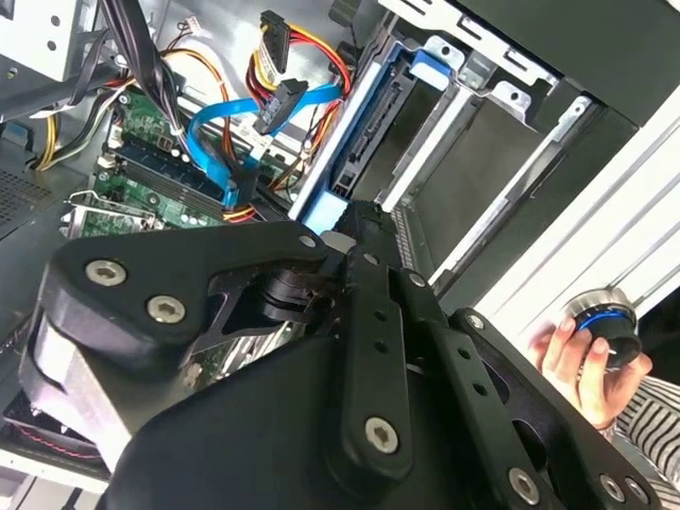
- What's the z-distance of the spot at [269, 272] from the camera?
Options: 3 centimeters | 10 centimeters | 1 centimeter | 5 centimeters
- 10 centimeters
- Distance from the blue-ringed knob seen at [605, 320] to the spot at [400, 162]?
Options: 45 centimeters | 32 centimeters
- 32 centimeters
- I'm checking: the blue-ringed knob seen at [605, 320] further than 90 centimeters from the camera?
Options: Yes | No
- No
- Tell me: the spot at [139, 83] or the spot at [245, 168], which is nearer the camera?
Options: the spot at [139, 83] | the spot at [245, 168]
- the spot at [139, 83]
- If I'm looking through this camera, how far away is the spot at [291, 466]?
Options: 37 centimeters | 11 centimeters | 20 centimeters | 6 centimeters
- 6 centimeters
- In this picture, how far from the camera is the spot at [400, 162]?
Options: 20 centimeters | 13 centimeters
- 20 centimeters
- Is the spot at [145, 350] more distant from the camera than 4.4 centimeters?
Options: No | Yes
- Yes
